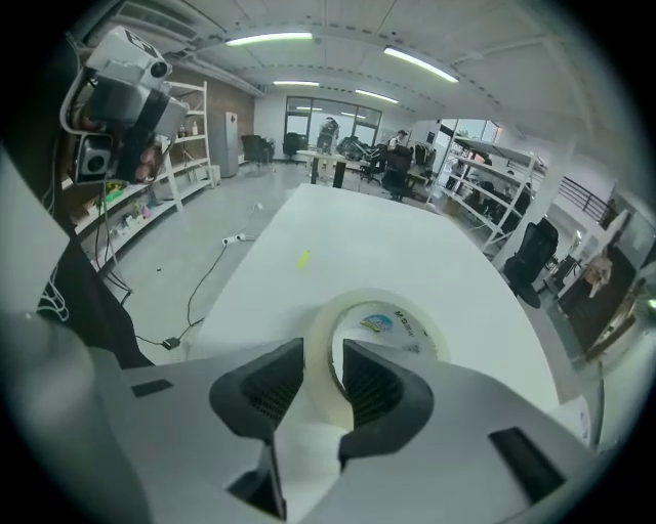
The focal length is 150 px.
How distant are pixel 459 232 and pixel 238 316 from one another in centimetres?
62.0

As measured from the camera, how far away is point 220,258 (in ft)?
4.190

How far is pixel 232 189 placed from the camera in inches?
99.73

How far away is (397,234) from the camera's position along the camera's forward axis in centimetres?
32.7

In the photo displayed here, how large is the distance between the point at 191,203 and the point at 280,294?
309.2cm

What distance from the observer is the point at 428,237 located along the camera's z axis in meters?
0.347

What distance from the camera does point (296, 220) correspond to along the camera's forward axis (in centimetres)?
30.7

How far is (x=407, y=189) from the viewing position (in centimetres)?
233.0

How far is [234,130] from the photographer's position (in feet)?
7.793

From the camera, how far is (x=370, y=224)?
0.340 meters

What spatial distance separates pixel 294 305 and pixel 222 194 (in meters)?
3.091

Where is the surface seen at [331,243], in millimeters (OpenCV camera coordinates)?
(10, -36, 267)

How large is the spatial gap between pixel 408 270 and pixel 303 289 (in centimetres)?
17.7

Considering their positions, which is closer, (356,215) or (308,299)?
(308,299)

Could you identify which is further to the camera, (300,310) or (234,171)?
(234,171)

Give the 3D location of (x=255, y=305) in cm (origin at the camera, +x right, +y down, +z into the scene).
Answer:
(-7.8, 4.7, 16.1)

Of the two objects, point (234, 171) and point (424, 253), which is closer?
point (424, 253)

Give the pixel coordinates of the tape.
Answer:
(381, 300)
